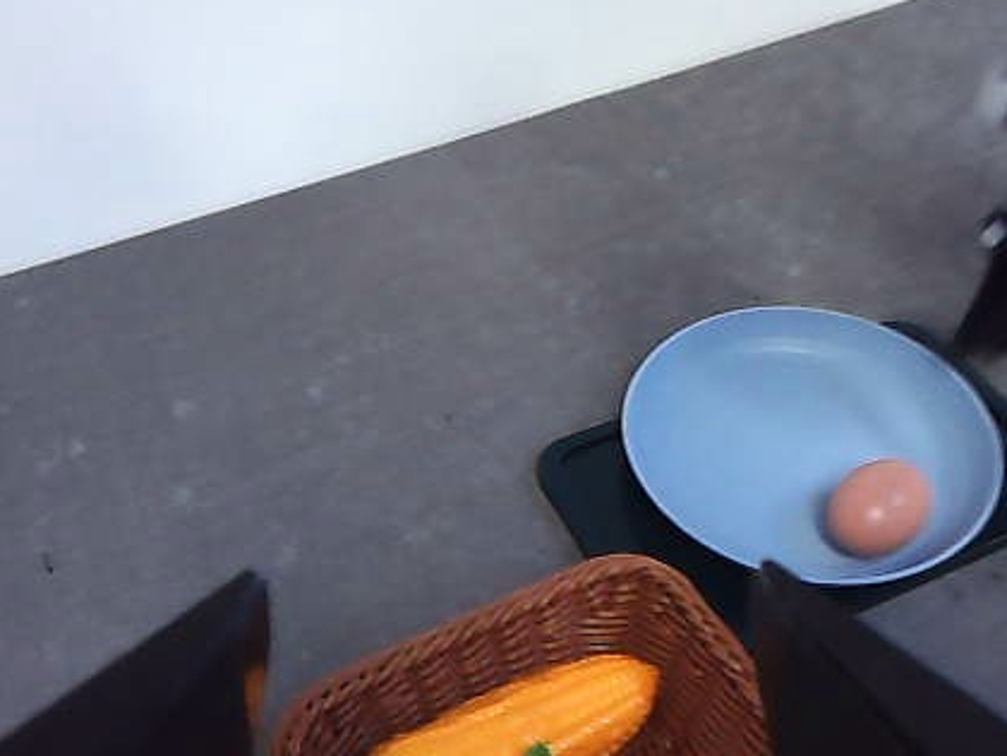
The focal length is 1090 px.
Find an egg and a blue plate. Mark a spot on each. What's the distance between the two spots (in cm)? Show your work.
Egg: pixel (881, 502), depth ≈ 56.7 cm
Blue plate: pixel (751, 406), depth ≈ 65.9 cm
Offset across the image ≈ 6.4 cm
Depth offset = 65.9 − 56.7 = 9.2 cm
Straight-line distance = √(offset across the image² + depth offset²) = √(6.4² + 9.2²) = 11.2 cm
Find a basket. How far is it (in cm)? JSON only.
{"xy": [624, 603], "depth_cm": 50.4}
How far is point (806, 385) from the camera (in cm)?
66.8
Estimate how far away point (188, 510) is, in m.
0.628
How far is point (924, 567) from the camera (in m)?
0.538
